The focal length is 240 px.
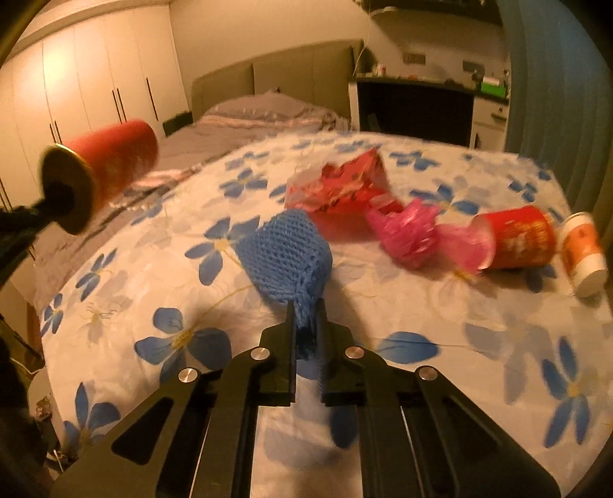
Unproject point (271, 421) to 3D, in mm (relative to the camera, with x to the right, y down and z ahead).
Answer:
(-20, 108, 119)

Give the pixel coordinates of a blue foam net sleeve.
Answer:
(287, 253)

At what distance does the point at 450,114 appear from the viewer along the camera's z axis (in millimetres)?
995

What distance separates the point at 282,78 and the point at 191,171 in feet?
4.149

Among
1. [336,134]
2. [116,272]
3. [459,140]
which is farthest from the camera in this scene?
[459,140]

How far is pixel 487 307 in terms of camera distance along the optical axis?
0.504 ft

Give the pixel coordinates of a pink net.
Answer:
[410, 230]

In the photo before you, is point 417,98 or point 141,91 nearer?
point 417,98

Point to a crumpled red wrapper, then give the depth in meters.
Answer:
[345,184], 0.234 meters

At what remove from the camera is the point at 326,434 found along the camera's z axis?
0.110 m

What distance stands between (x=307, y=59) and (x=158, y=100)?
6.128ft

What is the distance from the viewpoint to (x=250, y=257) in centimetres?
18.0

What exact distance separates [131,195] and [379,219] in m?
1.011

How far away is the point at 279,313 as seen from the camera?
18.5 centimetres

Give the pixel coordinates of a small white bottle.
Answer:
(582, 253)

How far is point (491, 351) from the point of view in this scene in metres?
0.124

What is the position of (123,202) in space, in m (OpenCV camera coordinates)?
(-0.735, -0.193, 0.747)

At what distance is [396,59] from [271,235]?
6.179 feet

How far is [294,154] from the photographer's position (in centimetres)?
47.3

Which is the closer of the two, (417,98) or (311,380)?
(311,380)

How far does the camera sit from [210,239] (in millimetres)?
277
